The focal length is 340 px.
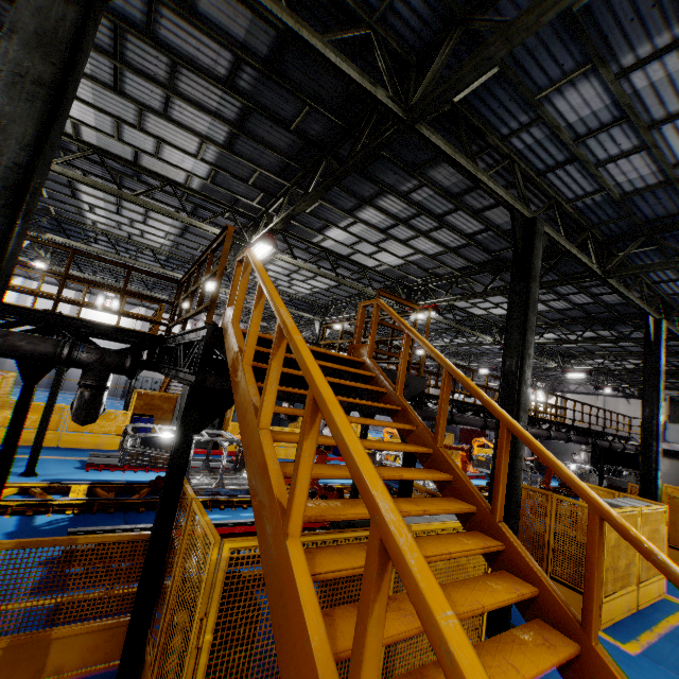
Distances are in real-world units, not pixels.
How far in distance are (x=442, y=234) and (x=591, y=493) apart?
31.6ft

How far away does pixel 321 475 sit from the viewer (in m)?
2.67

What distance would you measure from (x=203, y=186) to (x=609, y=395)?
40.0 m

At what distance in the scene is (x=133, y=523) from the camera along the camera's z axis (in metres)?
7.62

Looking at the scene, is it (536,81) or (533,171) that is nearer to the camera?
(536,81)

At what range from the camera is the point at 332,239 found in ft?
41.1

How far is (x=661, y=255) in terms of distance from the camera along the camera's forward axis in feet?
32.4

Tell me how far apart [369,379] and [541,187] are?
6419mm

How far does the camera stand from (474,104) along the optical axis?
6.18 metres

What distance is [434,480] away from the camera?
3365 millimetres

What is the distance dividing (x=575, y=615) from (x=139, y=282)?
29.2m

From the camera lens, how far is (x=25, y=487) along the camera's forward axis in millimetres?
8062

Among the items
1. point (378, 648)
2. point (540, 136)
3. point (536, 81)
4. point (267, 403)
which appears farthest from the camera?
point (540, 136)

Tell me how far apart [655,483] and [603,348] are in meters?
12.5

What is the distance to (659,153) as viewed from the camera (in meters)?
6.43

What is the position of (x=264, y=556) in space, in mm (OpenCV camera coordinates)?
(-463, 1344, 2104)

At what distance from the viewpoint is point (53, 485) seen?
8.37 m

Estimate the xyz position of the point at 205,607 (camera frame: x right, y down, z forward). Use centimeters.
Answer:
(-111, 221, 280)

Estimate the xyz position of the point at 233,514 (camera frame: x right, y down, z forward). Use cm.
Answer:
(-284, 469, 913)

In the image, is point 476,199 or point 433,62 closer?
point 433,62

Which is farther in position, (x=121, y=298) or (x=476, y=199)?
(x=476, y=199)

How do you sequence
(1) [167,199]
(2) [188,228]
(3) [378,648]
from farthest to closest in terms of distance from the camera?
(2) [188,228] > (1) [167,199] > (3) [378,648]

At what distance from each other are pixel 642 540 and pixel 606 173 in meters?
7.87
